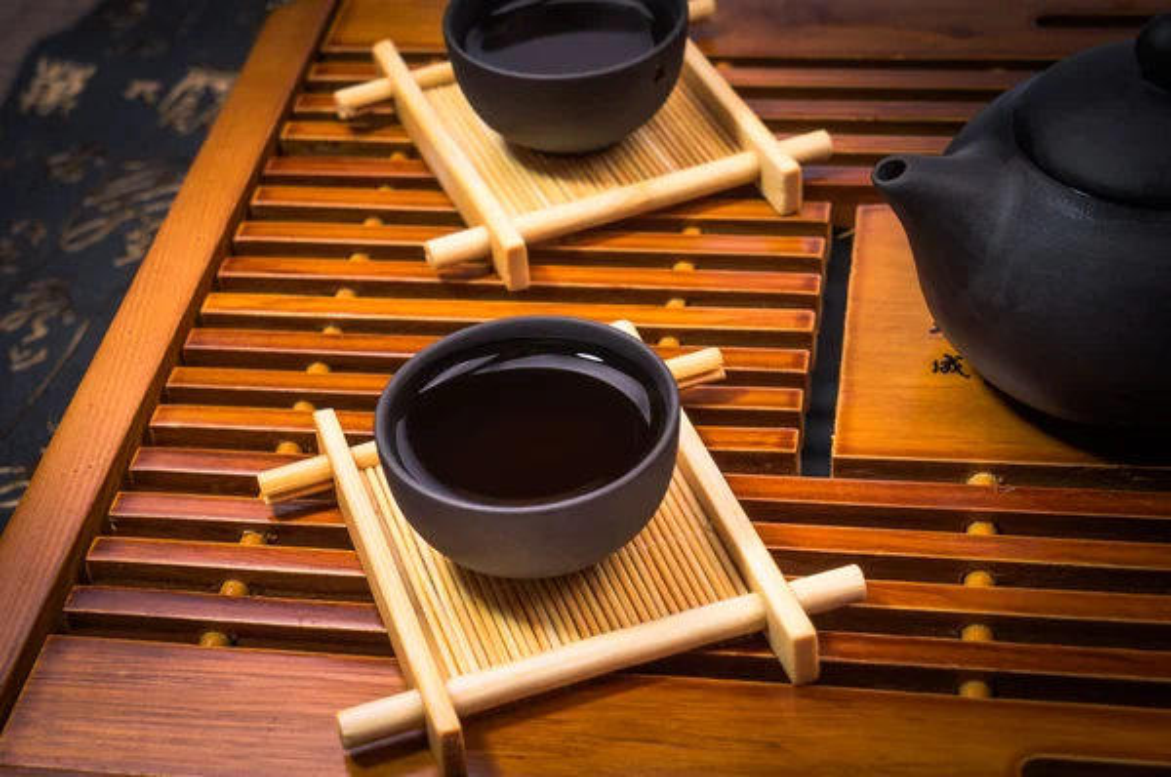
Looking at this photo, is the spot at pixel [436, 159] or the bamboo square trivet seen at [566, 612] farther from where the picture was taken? The spot at pixel [436, 159] is the more distant one.
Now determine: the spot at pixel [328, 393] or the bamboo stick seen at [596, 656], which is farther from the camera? The farther one is the spot at pixel [328, 393].
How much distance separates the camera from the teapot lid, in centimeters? Roughly 49.2 cm.
